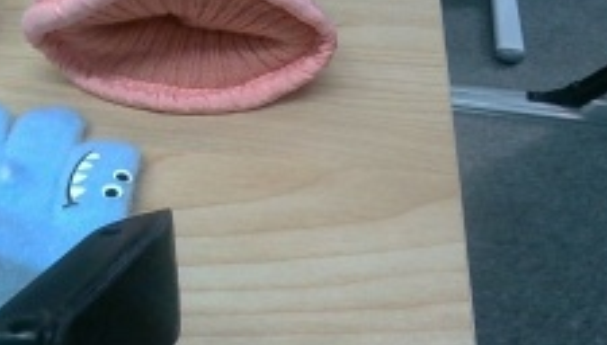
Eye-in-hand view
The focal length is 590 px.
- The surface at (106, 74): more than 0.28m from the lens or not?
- nope
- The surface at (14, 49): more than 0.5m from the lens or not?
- nope
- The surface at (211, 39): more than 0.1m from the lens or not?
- yep
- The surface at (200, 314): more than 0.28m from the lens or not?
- nope
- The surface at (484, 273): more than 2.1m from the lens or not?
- nope
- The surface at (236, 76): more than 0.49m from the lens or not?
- nope
